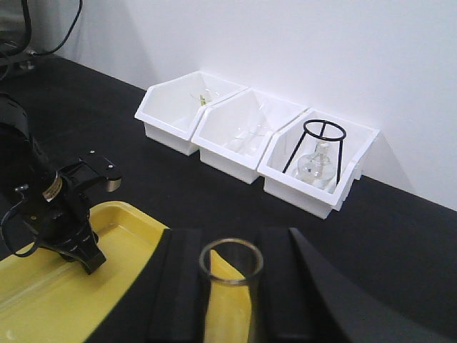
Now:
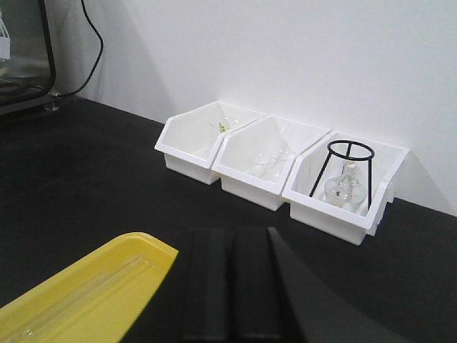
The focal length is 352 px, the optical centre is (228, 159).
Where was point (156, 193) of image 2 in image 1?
[135, 162]
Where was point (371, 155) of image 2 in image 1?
[343, 136]
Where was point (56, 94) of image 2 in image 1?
[32, 52]
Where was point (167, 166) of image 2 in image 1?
[147, 135]
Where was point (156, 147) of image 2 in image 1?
[135, 116]
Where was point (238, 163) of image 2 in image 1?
[216, 136]
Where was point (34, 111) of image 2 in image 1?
[9, 69]
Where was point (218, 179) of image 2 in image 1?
[197, 150]
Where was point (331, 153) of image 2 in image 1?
[306, 132]
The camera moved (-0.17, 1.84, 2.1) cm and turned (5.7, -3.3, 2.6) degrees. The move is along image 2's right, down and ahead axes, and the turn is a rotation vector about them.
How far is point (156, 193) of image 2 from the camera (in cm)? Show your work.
Same point in image 1: (135, 162)
Lens distortion: small
Without the rotation = (135, 162) rotated by (-5.7, 3.3, -2.6) degrees = (157, 201)
Shift in y = 201 - 193 = 8 px, too small to triangulate
Depth ≈ 71.6 cm
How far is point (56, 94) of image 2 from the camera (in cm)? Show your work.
Same point in image 1: (32, 52)
Lens distortion: small
Without the rotation = (32, 52) rotated by (-5.7, 3.3, -2.6) degrees = (58, 100)
Shift in y = 100 - 94 = 6 px, too small to triangulate
Depth ≈ 111.1 cm
